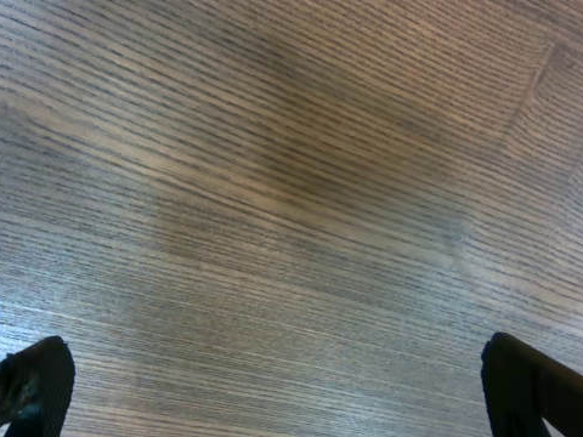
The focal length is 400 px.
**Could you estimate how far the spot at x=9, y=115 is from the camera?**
11.9 cm

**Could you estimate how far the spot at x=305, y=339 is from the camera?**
15.9 cm

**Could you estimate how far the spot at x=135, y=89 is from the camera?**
12.4 cm

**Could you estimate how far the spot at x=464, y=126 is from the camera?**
15.0 cm

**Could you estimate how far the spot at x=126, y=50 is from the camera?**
12.1 cm

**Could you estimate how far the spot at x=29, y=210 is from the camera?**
12.6 cm

